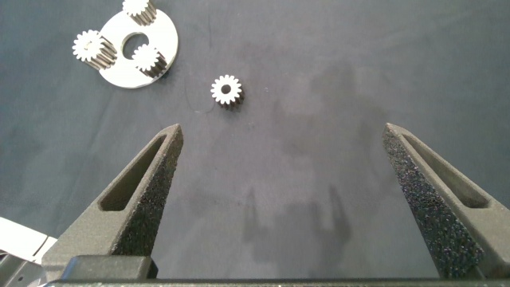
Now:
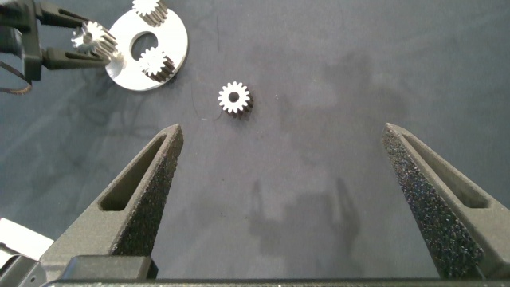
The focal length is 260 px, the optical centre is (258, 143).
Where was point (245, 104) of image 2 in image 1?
[237, 95]
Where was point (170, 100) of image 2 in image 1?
[163, 94]
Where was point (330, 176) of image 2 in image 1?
[318, 162]
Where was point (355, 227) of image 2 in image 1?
[342, 209]
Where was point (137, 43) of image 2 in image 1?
[129, 42]
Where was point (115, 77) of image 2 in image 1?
[109, 76]
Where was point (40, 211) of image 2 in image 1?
[31, 206]
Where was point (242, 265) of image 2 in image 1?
[236, 250]
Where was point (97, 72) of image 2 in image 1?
[90, 69]
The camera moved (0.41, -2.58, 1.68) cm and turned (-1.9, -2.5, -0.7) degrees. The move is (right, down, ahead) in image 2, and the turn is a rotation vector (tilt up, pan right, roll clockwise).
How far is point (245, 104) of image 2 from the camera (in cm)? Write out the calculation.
Match in image 1: (237, 95)
Lens distortion: small
Corrected for the turn = (237, 95) rotated by (1.9, 2.5, 0.7) degrees = (249, 86)
Disparity in y = 86 - 104 = -18 px
Pixels from centre = 86 - 143 = -57 px
Depth = (focal length * move down - pixels from centre * move ahead) / disparity = (260 * (-2.58) - (-57) * 1.68) / (-18) = (-670.8 - (-95.76)) / (-18) = -575.04 / (-18) = 31.9 cm
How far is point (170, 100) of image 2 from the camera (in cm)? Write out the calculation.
Match in image 1: (163, 94)
Lens distortion: small
Corrected for the turn = (163, 94) rotated by (1.9, 2.5, 0.7) degrees = (176, 85)
Disparity in y = 85 - 100 = -15 px
Pixels from centre = 85 - 143 = -58 px
Depth = (focal length * move down - pixels from centre * move ahead) / disparity = (260 * (-2.58) - (-58) * 1.68) / (-15) = (-670.8 - (-97.44)) / (-15) = -573.36 / (-15) = 38.2 cm
